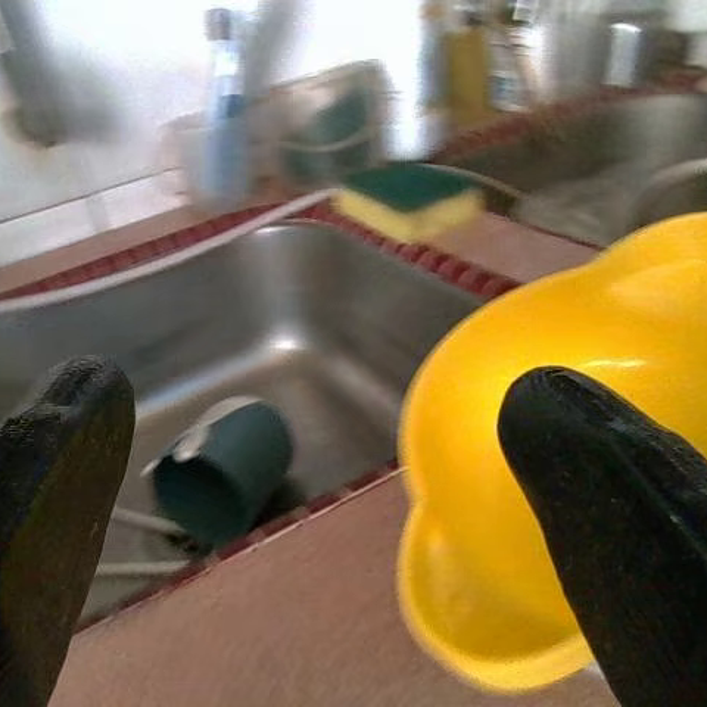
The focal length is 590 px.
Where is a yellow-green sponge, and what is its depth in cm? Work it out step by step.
Pixel: (411, 202)
Endpoints: (335, 203), (483, 203)
Apparent span = 483 − 335 = 148 px
Physical span ≈ 11.2 cm
Depth = focal length × physical span / apparent span = 590 × 11.2 / 148 = 44.6 cm
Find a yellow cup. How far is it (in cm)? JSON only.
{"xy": [644, 320], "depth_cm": 18.1}
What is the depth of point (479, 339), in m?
0.195
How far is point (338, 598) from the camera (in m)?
0.196
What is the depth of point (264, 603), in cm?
19.9
